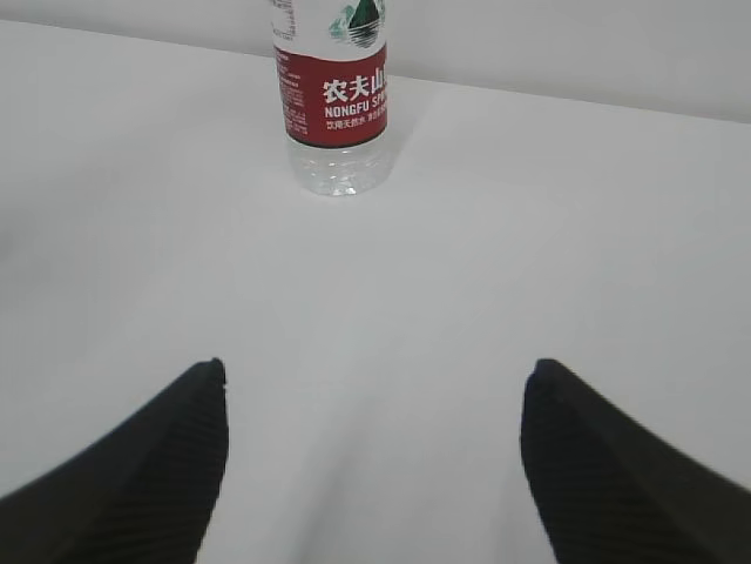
my fingertips and the bottle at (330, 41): how far apart? Answer: 220 mm in a straight line.
